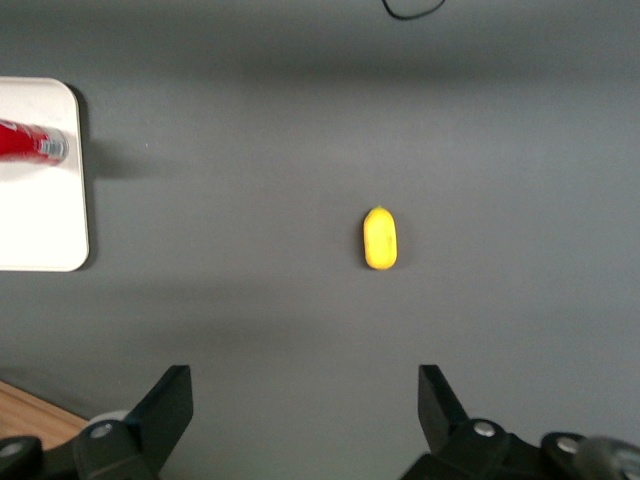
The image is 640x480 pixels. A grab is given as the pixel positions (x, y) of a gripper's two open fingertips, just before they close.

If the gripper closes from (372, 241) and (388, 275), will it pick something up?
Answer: No

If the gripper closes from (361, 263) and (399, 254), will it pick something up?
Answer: Yes

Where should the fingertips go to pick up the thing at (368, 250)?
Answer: [[355, 239], [400, 235]]

